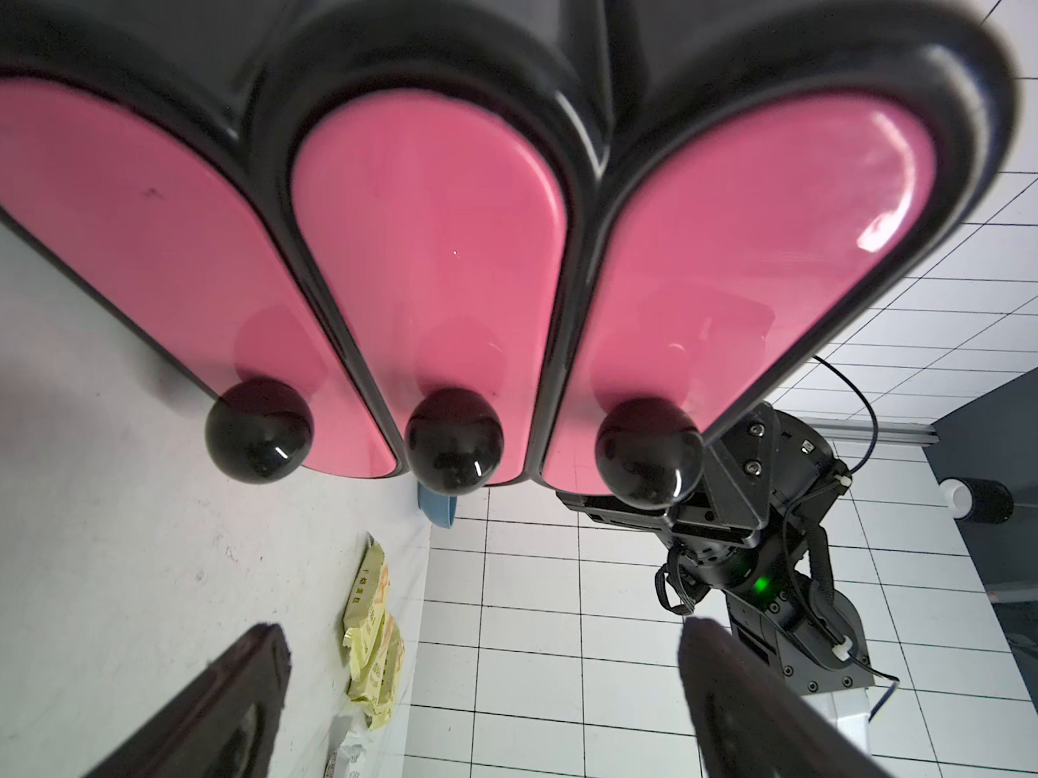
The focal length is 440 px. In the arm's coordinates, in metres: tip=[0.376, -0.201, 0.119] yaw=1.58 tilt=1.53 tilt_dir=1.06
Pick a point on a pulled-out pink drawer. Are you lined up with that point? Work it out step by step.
Pulled-out pink drawer: pixel (119, 198)
Where the gripper would land, going straight down: (14, 614)
Offset right in the image ≈ 0.051 m
Offset up in the image ≈ 0.065 m
Image right, in the arm's axes = (cos(yaw), sin(yaw)) = (cos(1.58), sin(1.58)) = (-0.009, 1.000)
Image up, in the arm's axes = (-sin(yaw), cos(yaw)) = (-1.000, -0.009)
Move = offset right × image right + offset up × image up = 0.051 × (-0.009, 1.000) + 0.065 × (-1.000, -0.009) = (-0.065, 0.050) m
Goal = tip + move = (0.376, -0.201) + (-0.065, 0.050) = (0.311, -0.151) m
Distance to move = √((-0.065)² + 0.050²) = 0.082 m
Lined up (within 0.02 m)? 0.082 ≥ 0.02, so no
